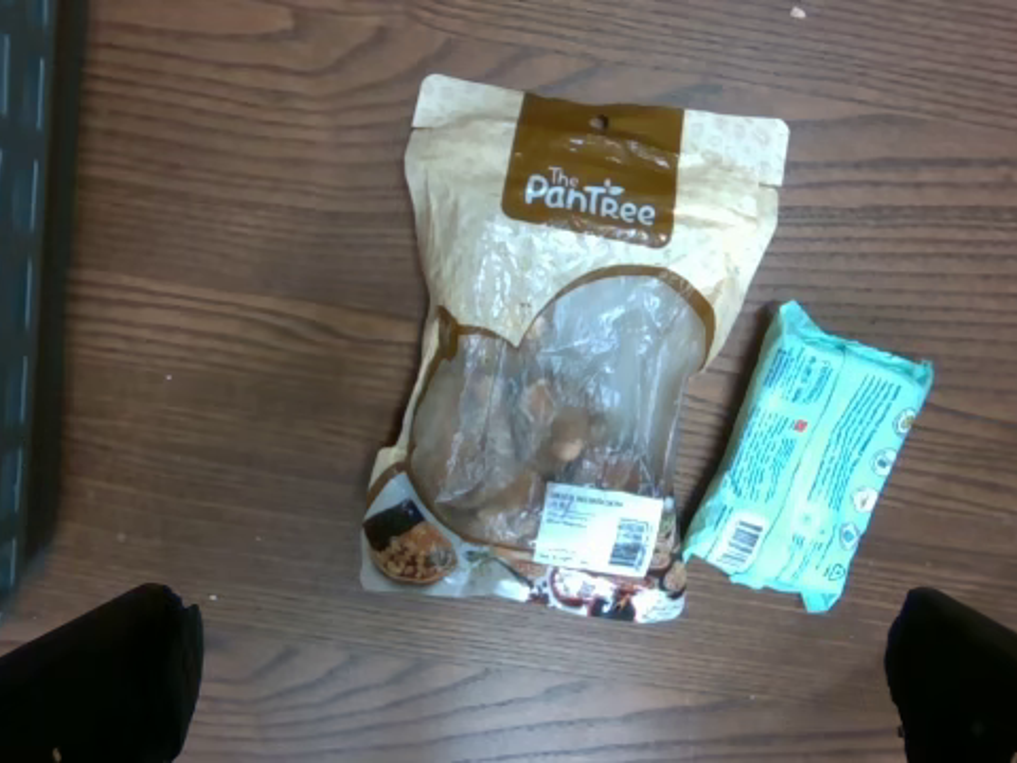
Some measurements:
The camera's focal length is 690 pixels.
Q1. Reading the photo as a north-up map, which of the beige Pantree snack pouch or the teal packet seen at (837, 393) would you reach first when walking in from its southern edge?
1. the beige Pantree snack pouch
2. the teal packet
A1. 2.

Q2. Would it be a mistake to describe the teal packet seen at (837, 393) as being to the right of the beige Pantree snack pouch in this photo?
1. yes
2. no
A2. 2.

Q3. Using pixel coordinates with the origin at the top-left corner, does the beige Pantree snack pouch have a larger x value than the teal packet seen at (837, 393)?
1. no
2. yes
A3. 1.

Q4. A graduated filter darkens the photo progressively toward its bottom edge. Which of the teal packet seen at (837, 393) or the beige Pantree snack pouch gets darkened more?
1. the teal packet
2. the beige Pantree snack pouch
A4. 1.

